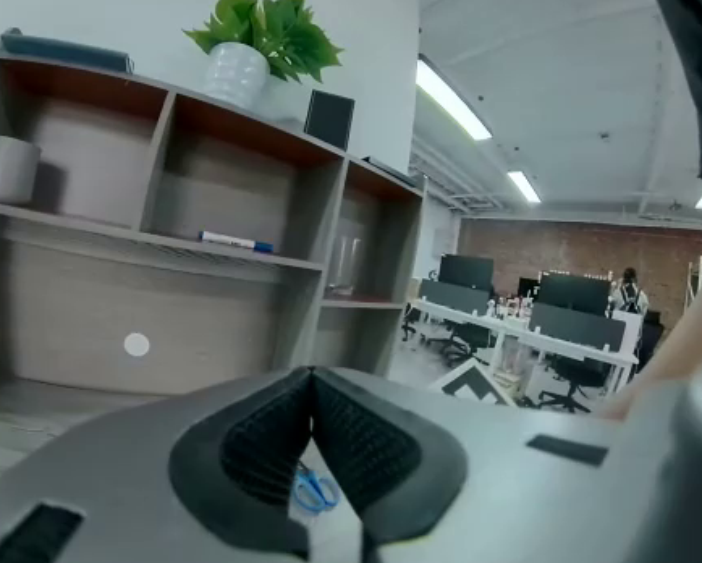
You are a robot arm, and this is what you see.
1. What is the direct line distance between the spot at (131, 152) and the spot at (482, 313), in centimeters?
268.6 centimeters.
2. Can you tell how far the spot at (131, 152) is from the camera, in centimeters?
28.2 centimeters.
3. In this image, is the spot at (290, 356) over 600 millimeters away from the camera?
No.
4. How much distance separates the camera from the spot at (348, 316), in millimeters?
668 millimeters.
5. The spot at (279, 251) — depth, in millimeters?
504 millimeters.
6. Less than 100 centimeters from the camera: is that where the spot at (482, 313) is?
No.
